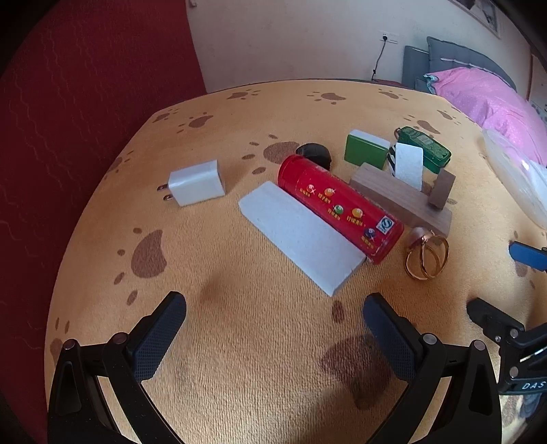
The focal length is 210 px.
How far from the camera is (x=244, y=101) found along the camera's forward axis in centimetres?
31.0

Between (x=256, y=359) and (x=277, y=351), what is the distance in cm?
1.2

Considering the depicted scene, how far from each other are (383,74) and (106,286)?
190.4 cm

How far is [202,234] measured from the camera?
0.504 ft

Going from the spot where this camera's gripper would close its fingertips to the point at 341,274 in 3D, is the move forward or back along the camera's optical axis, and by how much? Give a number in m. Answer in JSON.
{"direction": "back", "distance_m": 0.020}

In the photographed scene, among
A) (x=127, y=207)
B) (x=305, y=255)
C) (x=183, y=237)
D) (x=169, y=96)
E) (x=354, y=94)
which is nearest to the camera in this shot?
(x=305, y=255)

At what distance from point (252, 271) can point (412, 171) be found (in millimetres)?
163

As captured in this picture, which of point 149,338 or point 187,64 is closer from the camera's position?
point 149,338

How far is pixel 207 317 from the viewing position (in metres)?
0.117

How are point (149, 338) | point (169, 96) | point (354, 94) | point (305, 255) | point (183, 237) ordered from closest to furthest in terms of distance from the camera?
point (149, 338) < point (305, 255) < point (183, 237) < point (354, 94) < point (169, 96)

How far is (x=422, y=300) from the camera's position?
0.106m

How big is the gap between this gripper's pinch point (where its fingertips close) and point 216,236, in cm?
5.6

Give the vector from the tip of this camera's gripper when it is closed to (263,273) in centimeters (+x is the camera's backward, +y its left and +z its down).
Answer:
(0.0, 0.6, -0.9)

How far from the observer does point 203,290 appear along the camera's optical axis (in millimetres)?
127

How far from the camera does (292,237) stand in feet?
0.418

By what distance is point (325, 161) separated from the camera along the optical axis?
0.544 feet

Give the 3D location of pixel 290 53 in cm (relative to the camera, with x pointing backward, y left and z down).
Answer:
(-105.5, -11.2, -122.3)

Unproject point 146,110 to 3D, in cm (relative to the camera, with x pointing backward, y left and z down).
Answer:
(-41.3, 33.6, -32.0)

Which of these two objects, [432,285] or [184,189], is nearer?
[432,285]

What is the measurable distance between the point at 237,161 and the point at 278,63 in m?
1.429

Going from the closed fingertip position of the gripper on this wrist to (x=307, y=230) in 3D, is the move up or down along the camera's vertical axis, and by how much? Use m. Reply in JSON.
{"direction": "up", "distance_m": 0.036}

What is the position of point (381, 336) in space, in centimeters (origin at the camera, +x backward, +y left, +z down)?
(-8.1, -5.1, 5.0)

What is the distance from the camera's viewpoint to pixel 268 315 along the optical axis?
0.379 ft

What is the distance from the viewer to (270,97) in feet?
1.007

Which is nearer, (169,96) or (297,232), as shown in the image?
(297,232)

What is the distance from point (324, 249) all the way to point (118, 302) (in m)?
0.157

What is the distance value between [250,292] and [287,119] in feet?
0.744
